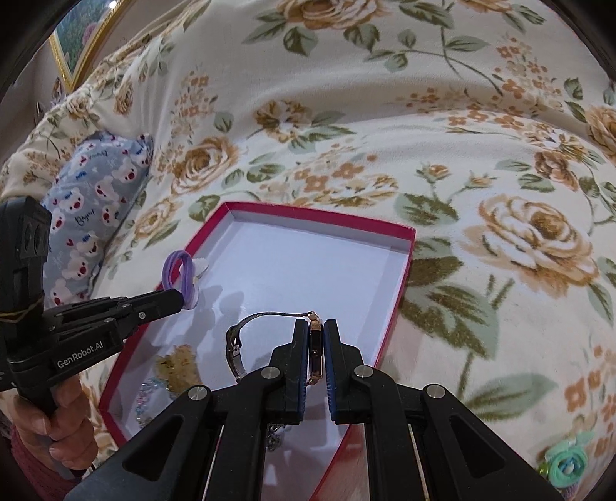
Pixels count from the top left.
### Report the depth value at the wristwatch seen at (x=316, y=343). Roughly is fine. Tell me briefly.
Estimated at 0.11 meters.

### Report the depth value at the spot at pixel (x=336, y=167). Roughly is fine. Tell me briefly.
Estimated at 0.29 meters.

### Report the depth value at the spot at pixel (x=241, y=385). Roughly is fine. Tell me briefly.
Estimated at 0.07 meters.

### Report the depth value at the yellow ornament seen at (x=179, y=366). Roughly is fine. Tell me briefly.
Estimated at 0.15 meters.

